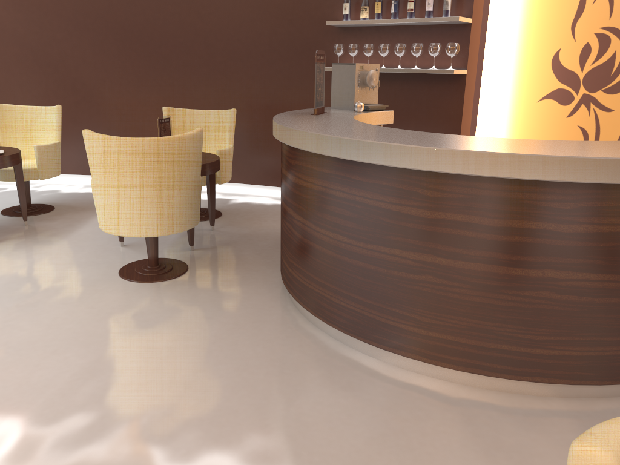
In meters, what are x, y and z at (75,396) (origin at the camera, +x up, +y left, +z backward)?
(-0.72, 1.03, -2.36)

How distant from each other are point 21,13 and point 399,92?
4.34 m

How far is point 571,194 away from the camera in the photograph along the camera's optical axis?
6.97 feet

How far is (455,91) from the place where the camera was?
191 inches

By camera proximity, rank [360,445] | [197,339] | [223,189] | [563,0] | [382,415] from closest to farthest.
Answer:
[360,445], [382,415], [197,339], [563,0], [223,189]

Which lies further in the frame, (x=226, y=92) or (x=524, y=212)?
(x=226, y=92)

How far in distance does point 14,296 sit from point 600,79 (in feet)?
15.9

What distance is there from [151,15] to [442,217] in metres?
4.85

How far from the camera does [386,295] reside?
8.36 feet

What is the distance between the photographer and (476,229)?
2.26m

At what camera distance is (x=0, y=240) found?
14.4 ft

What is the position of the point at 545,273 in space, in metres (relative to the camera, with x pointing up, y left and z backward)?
(-0.17, -0.98, -2.23)

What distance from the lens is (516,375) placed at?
2383 mm

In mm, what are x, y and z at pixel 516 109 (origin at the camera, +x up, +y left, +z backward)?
(1210, -2025, -5273)

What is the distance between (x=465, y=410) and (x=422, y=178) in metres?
1.02

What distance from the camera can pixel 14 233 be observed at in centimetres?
459

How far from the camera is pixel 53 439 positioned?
209 centimetres

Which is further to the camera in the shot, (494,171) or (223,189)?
(223,189)

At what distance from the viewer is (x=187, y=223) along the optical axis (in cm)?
356

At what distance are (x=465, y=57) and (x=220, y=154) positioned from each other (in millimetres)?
2337

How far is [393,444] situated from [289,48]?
4.49m

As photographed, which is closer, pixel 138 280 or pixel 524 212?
pixel 524 212

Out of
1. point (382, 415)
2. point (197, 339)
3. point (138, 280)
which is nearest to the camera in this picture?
point (382, 415)
